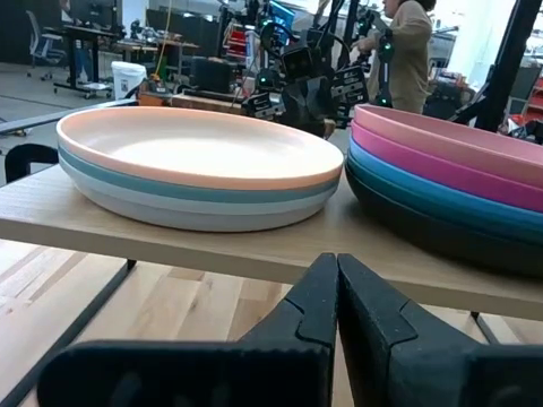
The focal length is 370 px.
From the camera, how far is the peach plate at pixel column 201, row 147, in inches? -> Estimated at 13 in.
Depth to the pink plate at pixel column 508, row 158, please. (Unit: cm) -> 17 cm from the camera.
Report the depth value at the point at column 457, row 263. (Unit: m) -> The depth is 0.21 m.
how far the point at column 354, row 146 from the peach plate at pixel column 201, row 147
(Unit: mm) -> About 141 mm apart.
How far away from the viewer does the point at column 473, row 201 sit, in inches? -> It's about 7 in away.
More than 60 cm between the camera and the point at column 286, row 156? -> No.
